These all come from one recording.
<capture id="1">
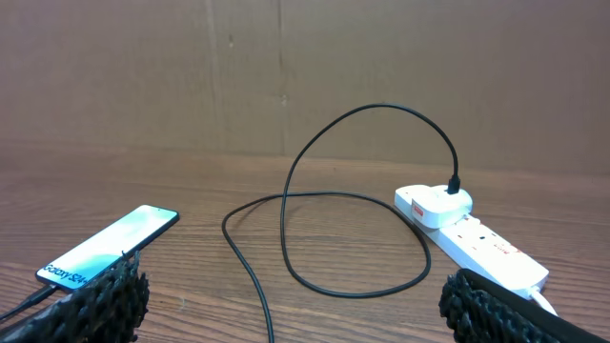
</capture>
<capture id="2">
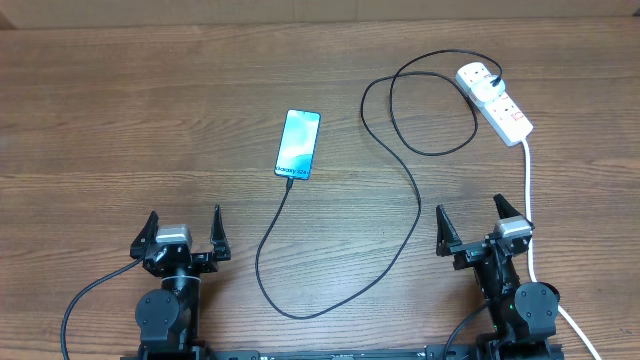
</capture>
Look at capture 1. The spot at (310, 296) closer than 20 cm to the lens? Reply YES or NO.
NO
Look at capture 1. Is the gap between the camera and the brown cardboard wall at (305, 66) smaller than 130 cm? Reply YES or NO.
YES
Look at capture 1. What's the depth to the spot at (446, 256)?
around 36.7 cm
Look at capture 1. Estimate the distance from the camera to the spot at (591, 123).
around 52.3 cm
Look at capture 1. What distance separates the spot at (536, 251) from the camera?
around 37.2 cm
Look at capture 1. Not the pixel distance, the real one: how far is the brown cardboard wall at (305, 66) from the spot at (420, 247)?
around 37.8 cm
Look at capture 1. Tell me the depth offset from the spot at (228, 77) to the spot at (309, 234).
around -20.6 cm
